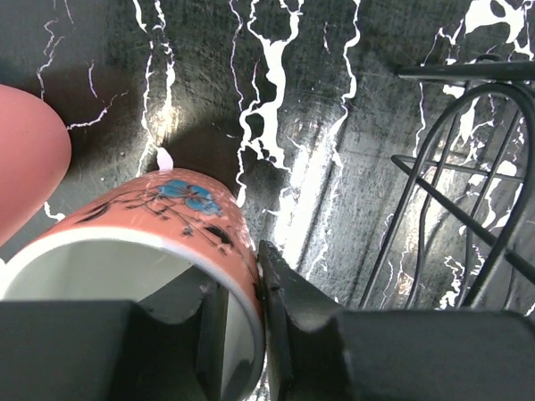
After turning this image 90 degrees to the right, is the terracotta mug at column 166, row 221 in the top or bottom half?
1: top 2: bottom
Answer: 1
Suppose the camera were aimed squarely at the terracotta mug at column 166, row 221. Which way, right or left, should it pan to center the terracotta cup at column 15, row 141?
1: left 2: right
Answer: 1
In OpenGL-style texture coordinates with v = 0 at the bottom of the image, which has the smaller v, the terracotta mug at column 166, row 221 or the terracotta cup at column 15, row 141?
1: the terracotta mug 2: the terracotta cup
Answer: 1
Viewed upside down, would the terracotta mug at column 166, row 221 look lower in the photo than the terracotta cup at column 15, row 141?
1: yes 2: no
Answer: 2
